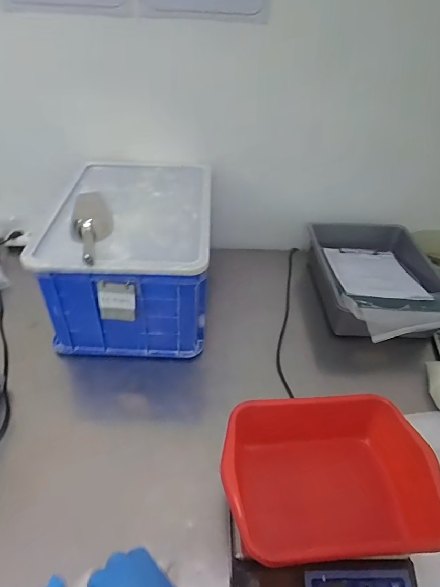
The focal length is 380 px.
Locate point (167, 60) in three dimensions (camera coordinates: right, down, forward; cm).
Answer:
(-15.7, -69.4, 112.1)

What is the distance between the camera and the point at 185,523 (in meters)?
0.63

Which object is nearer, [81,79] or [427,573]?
[427,573]

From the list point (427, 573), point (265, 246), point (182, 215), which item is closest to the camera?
point (427, 573)

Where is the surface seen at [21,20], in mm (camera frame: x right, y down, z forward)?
(-540, -741, 1022)

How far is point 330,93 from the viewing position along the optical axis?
1.09 meters

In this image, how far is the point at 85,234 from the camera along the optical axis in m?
0.77

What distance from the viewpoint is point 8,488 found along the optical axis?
0.68 m

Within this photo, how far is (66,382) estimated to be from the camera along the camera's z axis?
856 millimetres

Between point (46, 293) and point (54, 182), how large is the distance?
0.58 m

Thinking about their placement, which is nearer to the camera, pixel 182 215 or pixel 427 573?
pixel 427 573

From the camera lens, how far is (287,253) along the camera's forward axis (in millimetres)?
1204

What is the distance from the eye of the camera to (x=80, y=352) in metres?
0.88

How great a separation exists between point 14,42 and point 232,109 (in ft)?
2.06

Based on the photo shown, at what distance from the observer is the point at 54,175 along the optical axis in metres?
1.20

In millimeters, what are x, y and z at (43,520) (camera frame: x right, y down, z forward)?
(-305, 391, 648)

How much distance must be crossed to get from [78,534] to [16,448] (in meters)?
0.21

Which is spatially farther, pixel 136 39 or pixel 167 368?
pixel 136 39

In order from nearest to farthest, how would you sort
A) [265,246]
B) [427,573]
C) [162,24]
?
[427,573] → [162,24] → [265,246]

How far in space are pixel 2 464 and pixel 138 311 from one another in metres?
0.38

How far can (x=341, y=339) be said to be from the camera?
0.97m

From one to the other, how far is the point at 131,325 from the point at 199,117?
0.73 meters

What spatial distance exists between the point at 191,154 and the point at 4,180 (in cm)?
58.3
